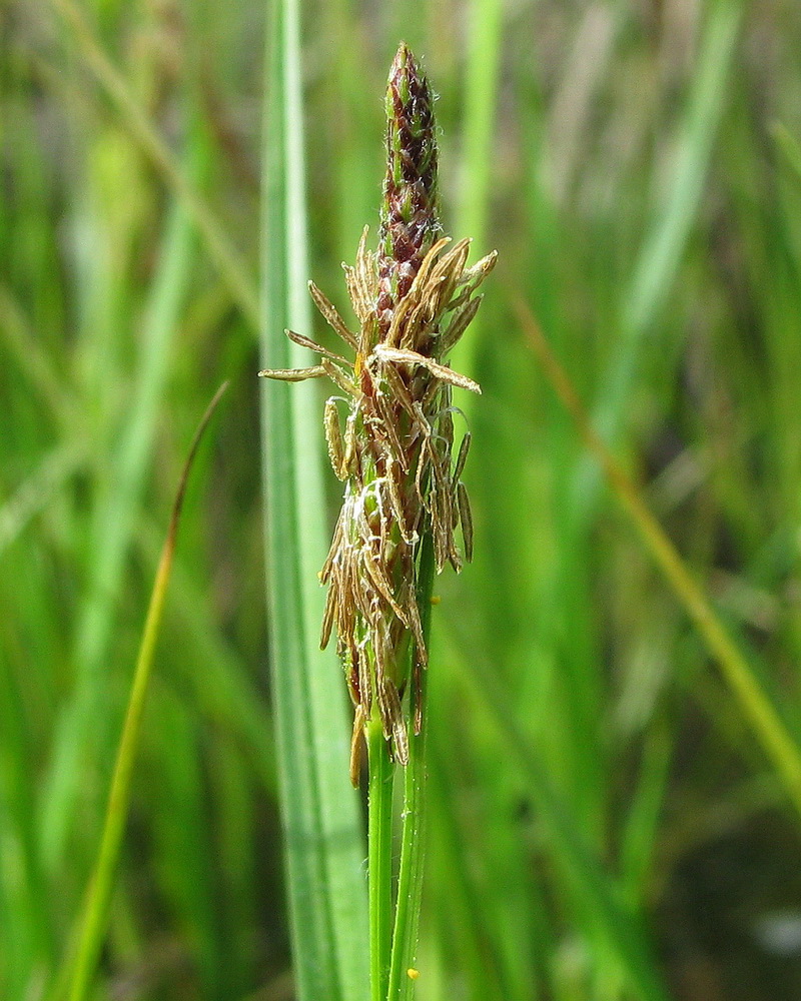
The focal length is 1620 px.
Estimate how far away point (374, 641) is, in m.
0.065
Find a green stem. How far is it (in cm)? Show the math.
Pixel: (411, 813)
Edge pixels: (403, 997), (427, 533)
Apparent size = √((427 - 403)² + (997 - 533)²) = 465 px
Actual size ≈ 1.9 cm
Depth = focal length × actual size / apparent size = 1620 × 1.9 / 465 = 6.6 cm
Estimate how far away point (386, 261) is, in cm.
6.4
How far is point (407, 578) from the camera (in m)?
0.065
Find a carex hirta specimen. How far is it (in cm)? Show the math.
Pixel: (394, 419)
Edge pixels: (354, 780), (415, 59)
Apparent size = √((415 - 354)² + (780 - 59)²) = 724 px
Actual size ≈ 2.9 cm
Depth = focal length × actual size / apparent size = 1620 × 2.9 / 724 = 6.5 cm
